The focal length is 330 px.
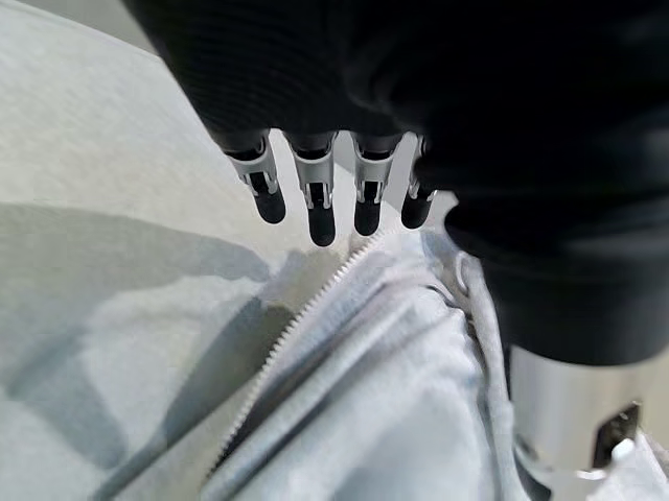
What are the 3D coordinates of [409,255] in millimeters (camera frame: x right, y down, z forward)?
(39, -8, 190)

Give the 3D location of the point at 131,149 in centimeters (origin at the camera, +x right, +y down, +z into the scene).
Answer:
(-10.2, -5.8, 15.9)

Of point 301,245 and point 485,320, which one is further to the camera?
point 301,245

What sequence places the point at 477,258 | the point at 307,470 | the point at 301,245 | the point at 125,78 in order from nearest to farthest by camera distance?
the point at 477,258, the point at 307,470, the point at 125,78, the point at 301,245

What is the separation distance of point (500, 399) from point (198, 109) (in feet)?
0.505

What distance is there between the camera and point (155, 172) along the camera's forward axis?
0.543 ft

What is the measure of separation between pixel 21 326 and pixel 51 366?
2.1 cm

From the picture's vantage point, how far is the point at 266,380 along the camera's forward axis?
148mm

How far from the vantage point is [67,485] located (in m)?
0.138

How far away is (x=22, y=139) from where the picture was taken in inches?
5.16

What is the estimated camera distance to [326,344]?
6.25 inches

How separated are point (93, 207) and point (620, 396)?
18.9 centimetres

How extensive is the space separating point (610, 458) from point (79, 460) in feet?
0.624

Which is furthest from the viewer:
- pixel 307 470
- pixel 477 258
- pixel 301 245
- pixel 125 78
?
pixel 301 245

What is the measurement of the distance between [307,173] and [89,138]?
10.3 centimetres

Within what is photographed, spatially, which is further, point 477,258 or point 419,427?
point 419,427

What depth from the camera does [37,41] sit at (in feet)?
0.452

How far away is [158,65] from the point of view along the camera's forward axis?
17.2cm

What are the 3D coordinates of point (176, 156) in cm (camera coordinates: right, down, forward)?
(-8.8, -6.0, 17.4)

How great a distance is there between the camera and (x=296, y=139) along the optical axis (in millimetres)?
108

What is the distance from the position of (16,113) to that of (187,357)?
12.9cm

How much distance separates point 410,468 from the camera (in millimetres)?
131

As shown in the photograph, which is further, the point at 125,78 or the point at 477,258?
the point at 125,78
